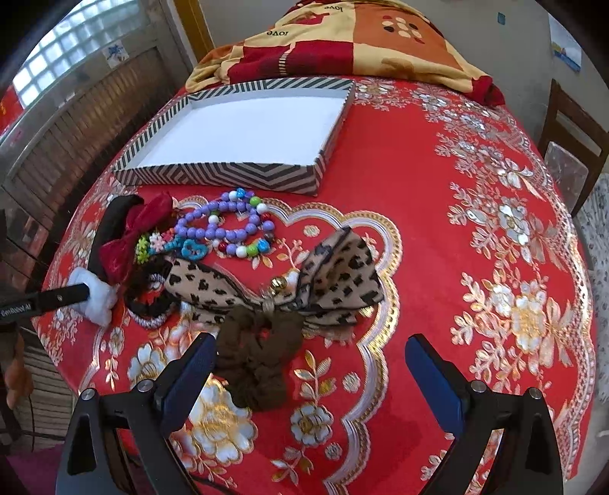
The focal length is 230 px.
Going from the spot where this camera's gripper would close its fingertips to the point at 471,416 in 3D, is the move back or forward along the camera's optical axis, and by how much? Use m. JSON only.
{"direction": "back", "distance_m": 0.079}

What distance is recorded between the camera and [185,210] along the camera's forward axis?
0.220 m

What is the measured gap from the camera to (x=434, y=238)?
173 mm

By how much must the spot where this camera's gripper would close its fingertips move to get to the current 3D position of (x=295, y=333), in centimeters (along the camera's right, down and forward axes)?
(-0.7, -0.1, 0.0)

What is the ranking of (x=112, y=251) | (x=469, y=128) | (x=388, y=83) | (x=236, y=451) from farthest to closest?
(x=388, y=83)
(x=469, y=128)
(x=112, y=251)
(x=236, y=451)

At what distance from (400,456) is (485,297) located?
0.134 metres

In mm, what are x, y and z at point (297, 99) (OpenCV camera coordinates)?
(-14, -268, 298)

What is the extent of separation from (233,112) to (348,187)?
26.2cm

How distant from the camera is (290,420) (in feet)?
0.430

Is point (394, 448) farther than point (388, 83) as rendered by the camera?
No

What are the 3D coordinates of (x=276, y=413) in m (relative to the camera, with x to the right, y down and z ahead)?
(-0.020, 0.095, 0.134)

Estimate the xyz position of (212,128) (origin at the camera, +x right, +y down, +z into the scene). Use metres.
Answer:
(-0.145, -0.220, 0.294)

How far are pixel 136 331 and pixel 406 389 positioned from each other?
228 millimetres

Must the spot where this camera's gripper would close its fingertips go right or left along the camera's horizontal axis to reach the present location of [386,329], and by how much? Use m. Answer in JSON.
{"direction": "right", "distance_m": 0.053}

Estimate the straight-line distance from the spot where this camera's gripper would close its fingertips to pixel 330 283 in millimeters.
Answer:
33

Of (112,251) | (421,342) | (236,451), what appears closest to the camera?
(421,342)

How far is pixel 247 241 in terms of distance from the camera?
19.2cm

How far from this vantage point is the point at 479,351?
0.427 feet

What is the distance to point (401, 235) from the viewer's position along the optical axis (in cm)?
17.8

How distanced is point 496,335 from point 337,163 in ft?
0.704

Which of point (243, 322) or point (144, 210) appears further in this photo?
point (144, 210)

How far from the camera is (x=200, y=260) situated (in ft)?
0.628

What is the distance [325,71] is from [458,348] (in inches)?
19.44

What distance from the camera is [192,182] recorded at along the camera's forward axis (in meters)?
0.231

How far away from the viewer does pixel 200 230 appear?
18.1 centimetres

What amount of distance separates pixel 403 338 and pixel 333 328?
0.048m

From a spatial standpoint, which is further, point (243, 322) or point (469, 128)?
point (469, 128)
